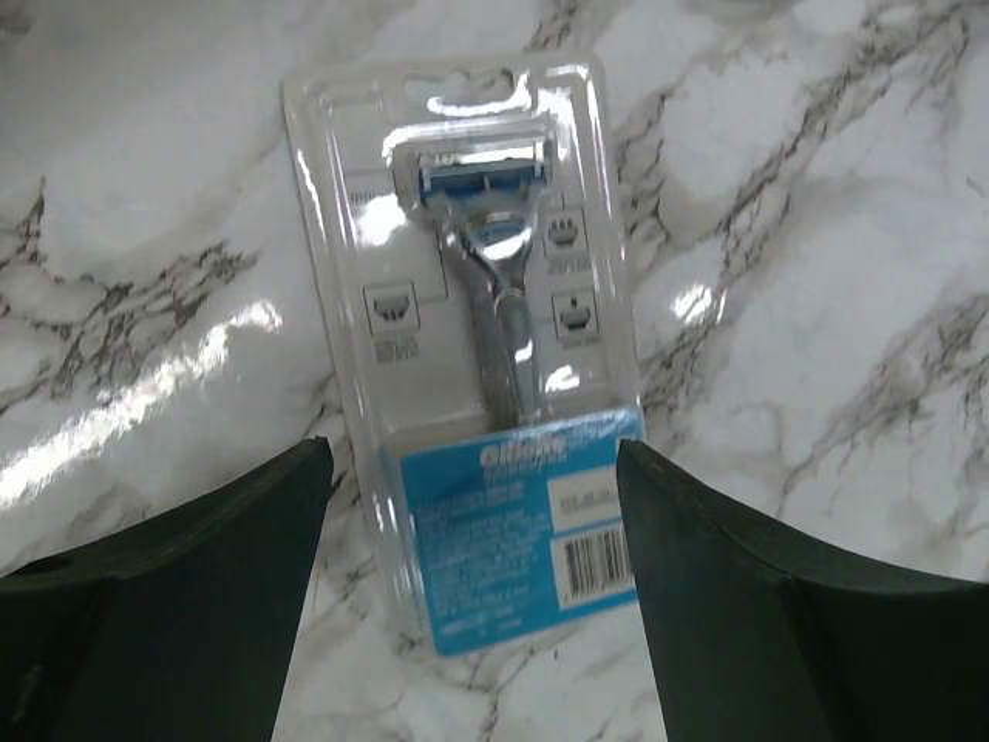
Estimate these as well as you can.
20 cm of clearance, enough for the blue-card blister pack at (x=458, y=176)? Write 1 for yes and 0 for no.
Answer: 1
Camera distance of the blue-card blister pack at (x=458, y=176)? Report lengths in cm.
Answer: 18.6 cm.
